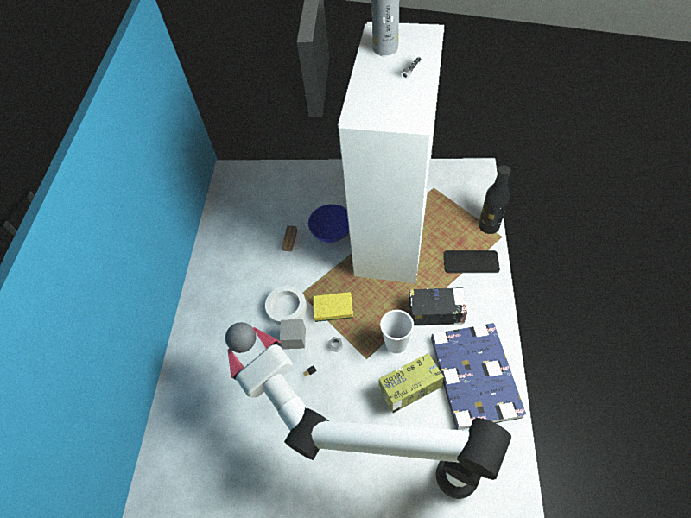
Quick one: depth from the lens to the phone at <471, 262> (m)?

Approximately 1.40 m.

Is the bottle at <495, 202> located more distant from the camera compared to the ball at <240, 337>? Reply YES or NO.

YES

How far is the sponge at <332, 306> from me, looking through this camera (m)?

1.33 m or so.

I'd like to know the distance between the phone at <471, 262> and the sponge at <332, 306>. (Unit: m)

~0.40 m

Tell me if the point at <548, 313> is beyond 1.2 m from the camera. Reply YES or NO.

YES

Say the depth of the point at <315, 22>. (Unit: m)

2.59 m.

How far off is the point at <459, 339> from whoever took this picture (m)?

Maybe 1.26 m.

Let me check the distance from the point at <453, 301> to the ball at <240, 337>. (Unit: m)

Around 0.53 m, point to point.

